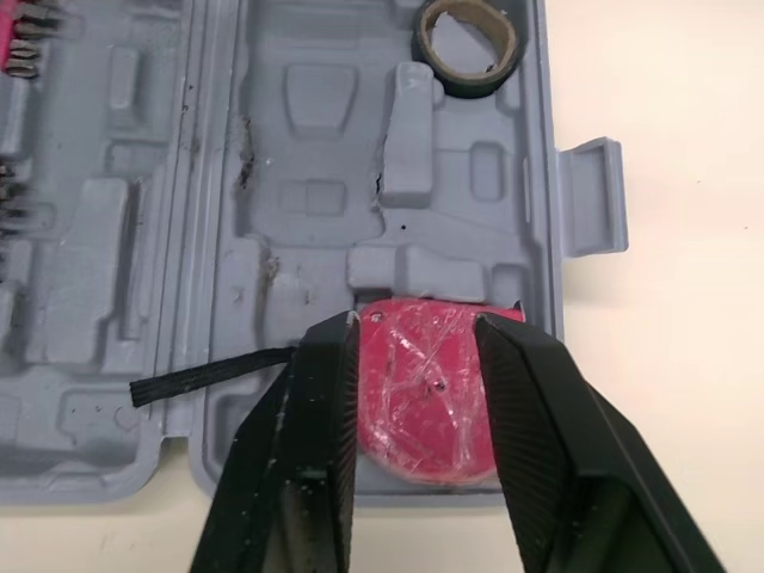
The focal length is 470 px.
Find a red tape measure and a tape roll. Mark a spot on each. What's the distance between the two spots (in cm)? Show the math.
Red tape measure: at (424, 394), depth ≈ 14.8 cm
Tape roll: at (470, 80), depth ≈ 17.4 cm
Offset across the image ≈ 11.4 cm
Depth offset = 17.4 − 14.8 = 2.6 cm
Distance = √(offset across the image² + depth offset²) = √(11.4² + 2.6²) = 11.7 cm
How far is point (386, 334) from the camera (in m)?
0.15
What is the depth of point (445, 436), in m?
0.15
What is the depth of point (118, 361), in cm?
15.1
